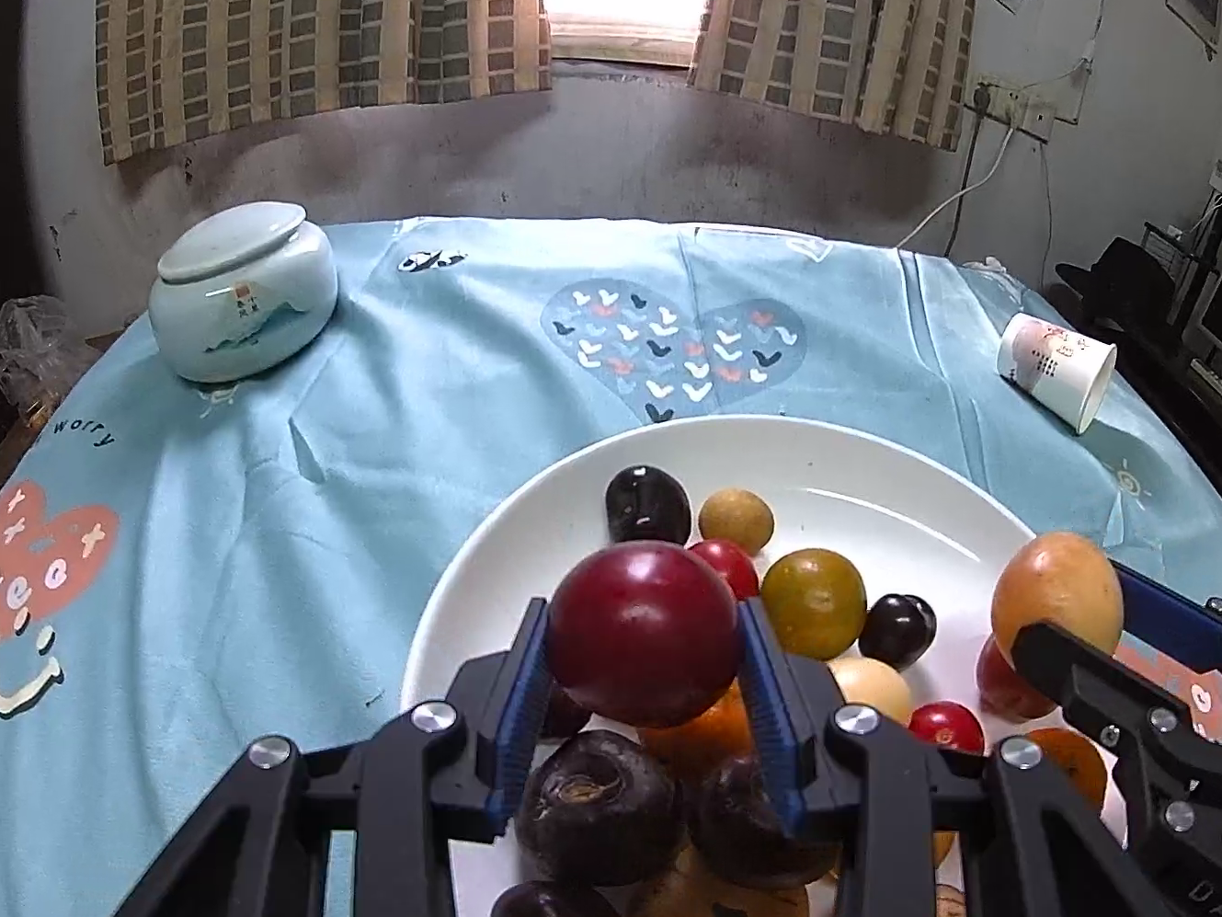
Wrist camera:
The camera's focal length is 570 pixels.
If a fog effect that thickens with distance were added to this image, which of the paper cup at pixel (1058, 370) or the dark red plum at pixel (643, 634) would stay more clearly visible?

the dark red plum

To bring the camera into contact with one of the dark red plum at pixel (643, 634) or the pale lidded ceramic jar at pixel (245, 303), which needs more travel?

the pale lidded ceramic jar

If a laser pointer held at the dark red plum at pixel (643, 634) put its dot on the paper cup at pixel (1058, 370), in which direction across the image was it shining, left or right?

right

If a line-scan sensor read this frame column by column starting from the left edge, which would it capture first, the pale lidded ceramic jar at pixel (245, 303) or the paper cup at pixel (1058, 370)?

the pale lidded ceramic jar

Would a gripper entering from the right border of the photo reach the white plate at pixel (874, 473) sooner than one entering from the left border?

yes

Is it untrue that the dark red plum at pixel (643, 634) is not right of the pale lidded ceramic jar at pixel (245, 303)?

yes

